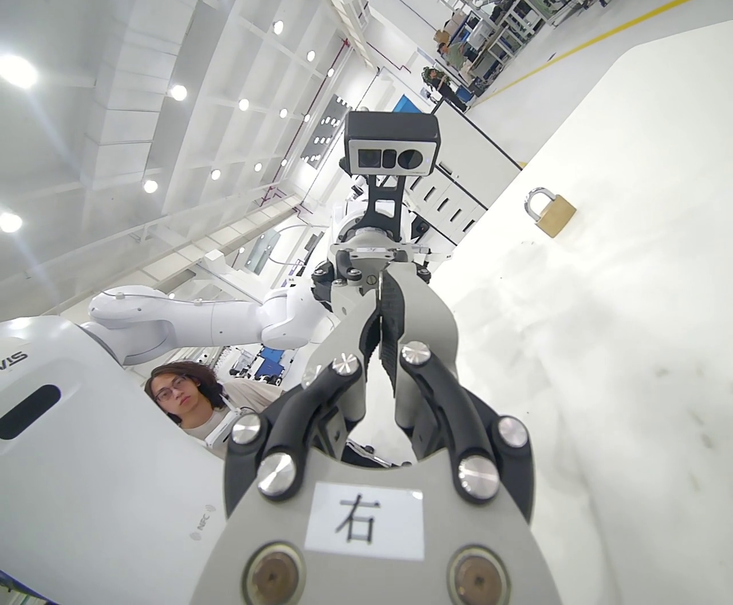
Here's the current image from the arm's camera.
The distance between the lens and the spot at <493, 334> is 35.8 centimeters.
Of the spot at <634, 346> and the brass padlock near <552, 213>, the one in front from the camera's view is the spot at <634, 346>.
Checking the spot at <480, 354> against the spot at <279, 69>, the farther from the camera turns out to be the spot at <279, 69>.
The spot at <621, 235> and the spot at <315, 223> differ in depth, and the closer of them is the spot at <621, 235>.
